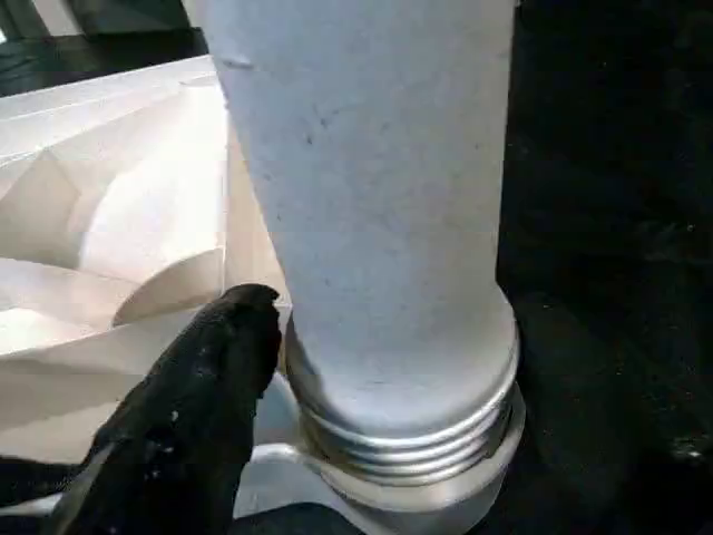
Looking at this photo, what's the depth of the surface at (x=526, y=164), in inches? 9.6 in
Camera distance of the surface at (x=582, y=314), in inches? 6.5 in
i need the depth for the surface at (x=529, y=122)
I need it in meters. 0.278 m
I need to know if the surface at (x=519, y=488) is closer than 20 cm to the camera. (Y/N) Y
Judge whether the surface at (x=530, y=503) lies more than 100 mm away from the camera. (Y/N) Y
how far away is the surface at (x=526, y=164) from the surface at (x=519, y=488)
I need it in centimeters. 17.8 cm
